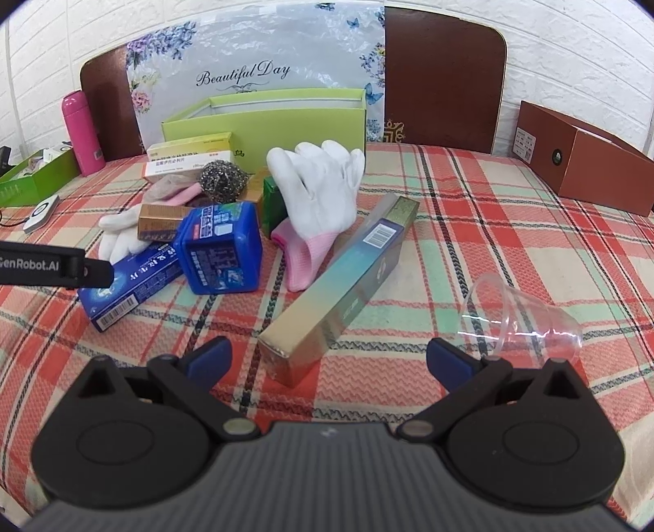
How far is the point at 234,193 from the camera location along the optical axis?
280 mm

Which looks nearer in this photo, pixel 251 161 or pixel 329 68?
pixel 251 161

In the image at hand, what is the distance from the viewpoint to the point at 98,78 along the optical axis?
422 millimetres

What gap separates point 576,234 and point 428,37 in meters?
0.37

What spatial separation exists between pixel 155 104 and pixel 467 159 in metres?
0.58

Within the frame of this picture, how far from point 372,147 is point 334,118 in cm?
14.6

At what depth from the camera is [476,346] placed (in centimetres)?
19.5

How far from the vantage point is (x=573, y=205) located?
34.2cm

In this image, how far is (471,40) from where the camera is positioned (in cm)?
36.0

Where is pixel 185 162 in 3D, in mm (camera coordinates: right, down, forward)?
(-162, -116, 306)

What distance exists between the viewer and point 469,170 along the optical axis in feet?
1.31

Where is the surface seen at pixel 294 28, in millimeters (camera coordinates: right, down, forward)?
(-52, -381, 381)

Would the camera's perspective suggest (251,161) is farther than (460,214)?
Yes

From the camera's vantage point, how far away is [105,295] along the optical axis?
0.682 feet

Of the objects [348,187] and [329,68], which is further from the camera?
[329,68]

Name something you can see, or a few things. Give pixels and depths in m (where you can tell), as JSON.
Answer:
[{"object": "long gold-teal box", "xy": [343, 287], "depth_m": 0.190}, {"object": "clear plastic cup", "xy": [523, 323]}, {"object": "brown box", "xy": [585, 158]}]

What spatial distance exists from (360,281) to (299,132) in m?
0.24

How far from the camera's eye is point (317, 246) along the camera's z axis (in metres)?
0.23
